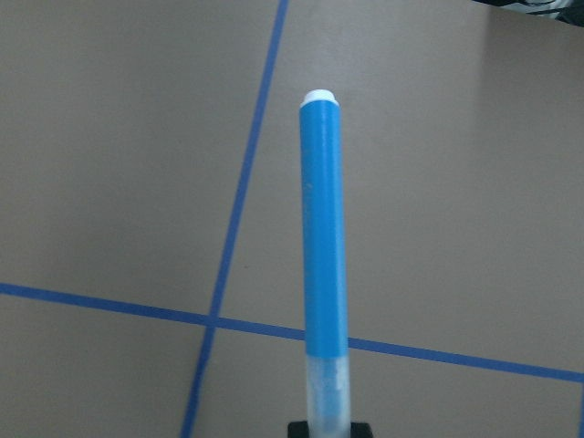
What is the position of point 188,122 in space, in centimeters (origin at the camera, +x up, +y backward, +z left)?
(9.7, -43.2, 10.7)

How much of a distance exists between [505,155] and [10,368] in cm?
54.4

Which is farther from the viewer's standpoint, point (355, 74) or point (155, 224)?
point (355, 74)

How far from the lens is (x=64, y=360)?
391 mm

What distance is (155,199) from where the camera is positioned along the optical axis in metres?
0.419

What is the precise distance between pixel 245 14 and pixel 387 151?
213 mm

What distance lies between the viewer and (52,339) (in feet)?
1.287

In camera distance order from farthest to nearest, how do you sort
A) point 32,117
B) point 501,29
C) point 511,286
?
point 501,29 > point 511,286 > point 32,117

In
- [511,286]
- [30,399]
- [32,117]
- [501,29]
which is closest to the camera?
[30,399]

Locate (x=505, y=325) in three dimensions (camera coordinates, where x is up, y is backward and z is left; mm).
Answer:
(-113, -441, -225)

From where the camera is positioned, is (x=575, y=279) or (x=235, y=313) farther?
(x=575, y=279)

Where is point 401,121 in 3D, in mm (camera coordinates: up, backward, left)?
(104, -458, -118)

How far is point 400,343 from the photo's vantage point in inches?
16.79

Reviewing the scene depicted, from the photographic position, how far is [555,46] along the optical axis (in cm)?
49.1

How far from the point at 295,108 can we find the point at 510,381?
1.191 feet

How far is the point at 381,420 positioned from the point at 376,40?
1.312 ft

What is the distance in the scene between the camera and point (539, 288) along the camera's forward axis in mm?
451

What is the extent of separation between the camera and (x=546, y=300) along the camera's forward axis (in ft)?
1.476

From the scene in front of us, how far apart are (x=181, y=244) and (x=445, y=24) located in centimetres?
38.2

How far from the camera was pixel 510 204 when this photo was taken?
45.9 centimetres

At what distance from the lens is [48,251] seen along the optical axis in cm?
40.2

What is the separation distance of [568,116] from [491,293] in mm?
226

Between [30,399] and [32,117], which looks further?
[32,117]
